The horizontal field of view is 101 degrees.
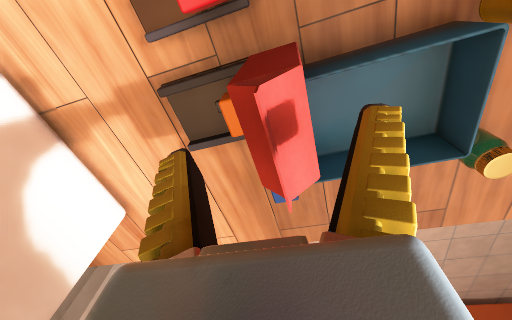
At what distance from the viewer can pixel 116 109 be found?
402 millimetres

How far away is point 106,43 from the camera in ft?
1.11

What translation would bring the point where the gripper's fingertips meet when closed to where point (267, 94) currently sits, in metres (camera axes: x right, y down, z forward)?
(-0.002, -0.036, 0.005)

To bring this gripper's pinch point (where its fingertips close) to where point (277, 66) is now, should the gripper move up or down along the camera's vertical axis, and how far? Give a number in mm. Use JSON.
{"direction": "up", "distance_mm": 66}

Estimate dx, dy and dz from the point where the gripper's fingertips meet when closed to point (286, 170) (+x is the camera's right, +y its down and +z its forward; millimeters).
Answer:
(16, 17, 40)

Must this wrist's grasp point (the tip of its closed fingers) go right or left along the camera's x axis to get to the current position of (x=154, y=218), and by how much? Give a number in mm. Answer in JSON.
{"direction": "left", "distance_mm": 53}

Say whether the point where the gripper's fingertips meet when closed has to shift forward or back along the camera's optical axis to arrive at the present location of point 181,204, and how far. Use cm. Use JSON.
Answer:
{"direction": "back", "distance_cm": 4.6}

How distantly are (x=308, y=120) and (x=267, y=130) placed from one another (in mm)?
50

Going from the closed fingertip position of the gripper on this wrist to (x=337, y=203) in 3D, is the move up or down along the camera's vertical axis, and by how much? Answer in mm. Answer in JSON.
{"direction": "down", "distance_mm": 23}

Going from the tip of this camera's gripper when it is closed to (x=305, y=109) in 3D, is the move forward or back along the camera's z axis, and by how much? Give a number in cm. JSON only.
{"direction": "forward", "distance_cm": 2.9}

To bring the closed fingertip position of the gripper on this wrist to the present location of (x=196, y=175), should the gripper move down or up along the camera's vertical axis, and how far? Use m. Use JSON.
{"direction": "down", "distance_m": 0.018}

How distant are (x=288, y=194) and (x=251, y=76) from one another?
0.333ft

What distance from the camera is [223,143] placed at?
39.7 cm

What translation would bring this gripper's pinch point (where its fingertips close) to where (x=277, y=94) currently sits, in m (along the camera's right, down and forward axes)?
(0.005, -0.037, 0.009)

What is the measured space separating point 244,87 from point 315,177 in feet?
0.36

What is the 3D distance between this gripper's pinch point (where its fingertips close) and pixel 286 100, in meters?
0.04

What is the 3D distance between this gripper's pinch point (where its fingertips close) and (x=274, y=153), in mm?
13

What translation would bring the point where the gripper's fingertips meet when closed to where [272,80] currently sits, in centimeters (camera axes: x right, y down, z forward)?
(0.1, -4.5, 0.3)

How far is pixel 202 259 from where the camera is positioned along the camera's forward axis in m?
0.05

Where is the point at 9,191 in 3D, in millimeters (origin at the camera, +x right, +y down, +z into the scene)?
(-402, 51, 347)
